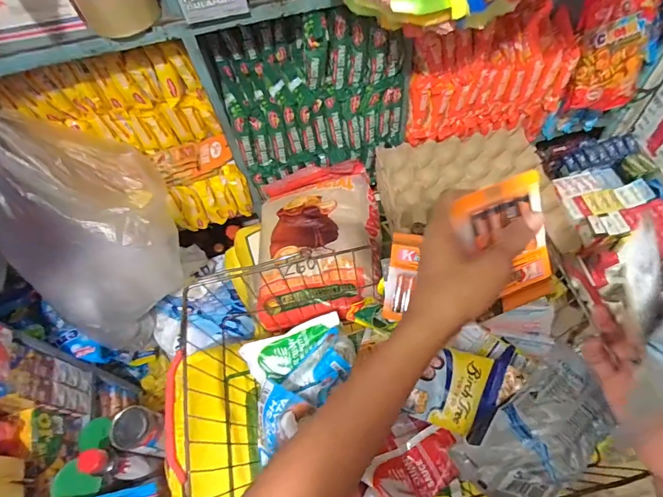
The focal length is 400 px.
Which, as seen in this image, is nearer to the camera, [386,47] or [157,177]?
[386,47]

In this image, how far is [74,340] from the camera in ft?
2.951

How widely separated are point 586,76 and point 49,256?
3.328ft

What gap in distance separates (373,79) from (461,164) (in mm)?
224

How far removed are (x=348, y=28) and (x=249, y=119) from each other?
0.727ft

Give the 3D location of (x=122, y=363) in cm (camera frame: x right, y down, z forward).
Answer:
(-55.4, 31.0, 108.3)

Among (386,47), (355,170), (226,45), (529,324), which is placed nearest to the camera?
(529,324)

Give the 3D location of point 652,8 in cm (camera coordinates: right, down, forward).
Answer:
(56.1, -41.6, 70.1)

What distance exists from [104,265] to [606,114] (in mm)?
1139

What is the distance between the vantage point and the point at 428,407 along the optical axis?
0.403 meters

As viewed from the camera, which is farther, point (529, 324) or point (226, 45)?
point (226, 45)

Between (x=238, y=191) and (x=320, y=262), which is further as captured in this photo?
(x=238, y=191)

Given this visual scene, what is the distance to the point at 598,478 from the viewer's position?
348 mm

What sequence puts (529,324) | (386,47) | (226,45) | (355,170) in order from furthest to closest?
(355,170), (226,45), (386,47), (529,324)

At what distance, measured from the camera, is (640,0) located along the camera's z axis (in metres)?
0.697

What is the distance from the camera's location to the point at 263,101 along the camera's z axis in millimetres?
725

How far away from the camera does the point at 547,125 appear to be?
0.946m

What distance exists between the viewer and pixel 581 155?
2.967 feet

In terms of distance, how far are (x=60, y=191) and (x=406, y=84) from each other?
0.601 m

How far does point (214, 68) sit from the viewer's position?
2.484 ft

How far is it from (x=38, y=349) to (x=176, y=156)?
1.505ft

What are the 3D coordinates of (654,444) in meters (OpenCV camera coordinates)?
(0.241, 0.146, 0.274)

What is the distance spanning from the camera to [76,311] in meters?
0.772
